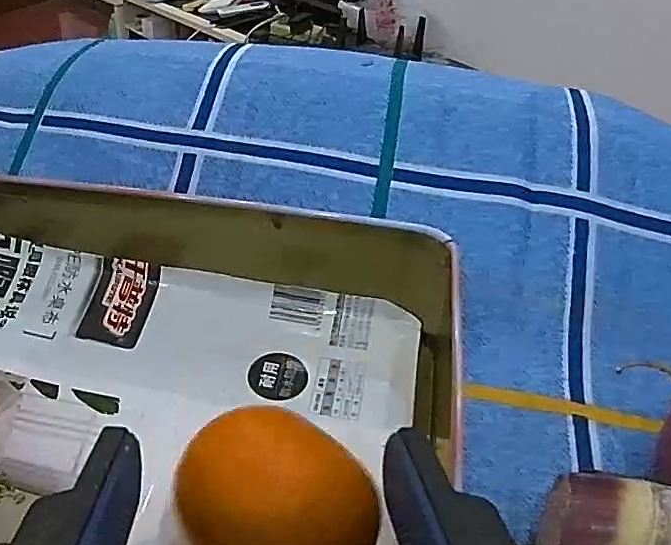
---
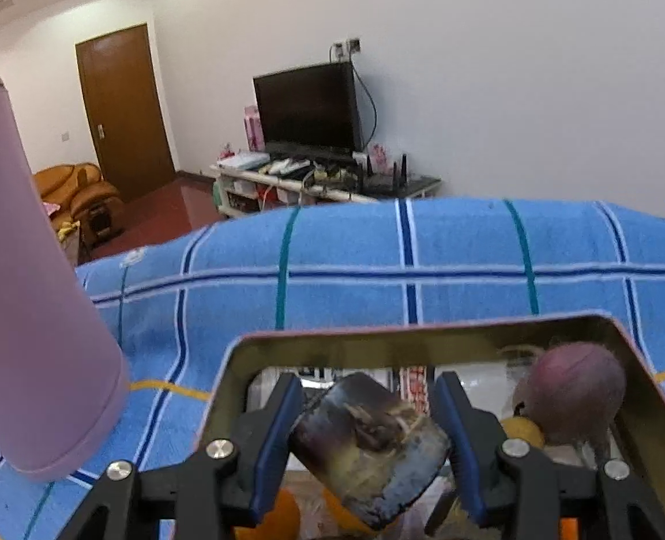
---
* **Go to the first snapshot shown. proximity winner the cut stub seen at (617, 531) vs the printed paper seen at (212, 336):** cut stub
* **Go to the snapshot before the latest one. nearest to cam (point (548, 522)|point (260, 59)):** point (548, 522)
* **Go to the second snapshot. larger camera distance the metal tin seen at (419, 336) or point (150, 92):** point (150, 92)
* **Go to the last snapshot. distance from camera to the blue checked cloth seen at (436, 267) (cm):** 21.1
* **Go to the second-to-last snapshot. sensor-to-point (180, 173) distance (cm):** 23.8
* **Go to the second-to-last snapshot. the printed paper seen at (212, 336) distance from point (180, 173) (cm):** 7.4
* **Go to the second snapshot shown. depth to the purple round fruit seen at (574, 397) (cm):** 11.5
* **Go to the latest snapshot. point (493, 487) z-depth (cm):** 6.1
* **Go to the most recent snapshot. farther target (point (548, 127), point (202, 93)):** point (202, 93)
